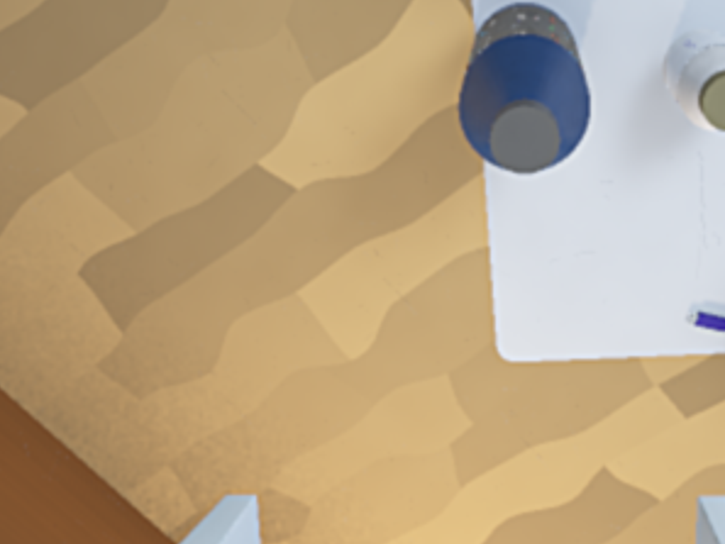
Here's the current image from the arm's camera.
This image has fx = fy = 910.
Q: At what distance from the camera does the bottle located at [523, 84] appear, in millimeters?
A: 405 millimeters
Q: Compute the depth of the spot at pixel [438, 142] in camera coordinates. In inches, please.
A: 23.1 inches
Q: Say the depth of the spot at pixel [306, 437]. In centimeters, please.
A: 69.6 centimeters
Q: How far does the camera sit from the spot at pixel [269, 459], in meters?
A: 0.710 meters
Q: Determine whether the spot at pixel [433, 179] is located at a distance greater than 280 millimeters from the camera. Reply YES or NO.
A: YES
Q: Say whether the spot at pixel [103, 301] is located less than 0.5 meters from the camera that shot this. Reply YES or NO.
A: NO
